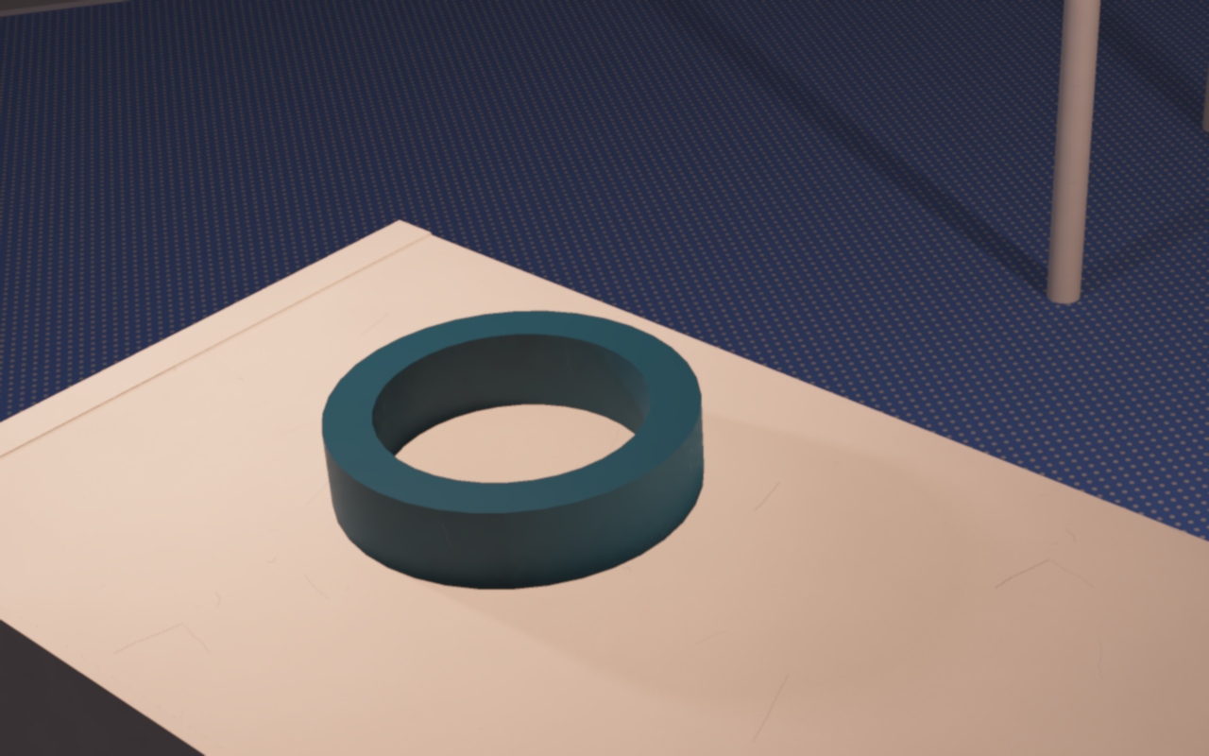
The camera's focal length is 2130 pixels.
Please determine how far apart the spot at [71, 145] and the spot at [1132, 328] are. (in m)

It comes to 1.10 m.

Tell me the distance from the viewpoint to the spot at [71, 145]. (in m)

The camera is 2.20 m from the spot at [71, 145].

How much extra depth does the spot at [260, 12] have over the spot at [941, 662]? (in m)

Around 1.98 m deeper.

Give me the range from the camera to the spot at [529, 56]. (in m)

Looks like 2.34 m.

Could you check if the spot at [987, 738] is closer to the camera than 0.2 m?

no

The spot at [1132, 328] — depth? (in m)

Its depth is about 1.77 m.

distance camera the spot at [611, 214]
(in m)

Looks like 2.00 m.

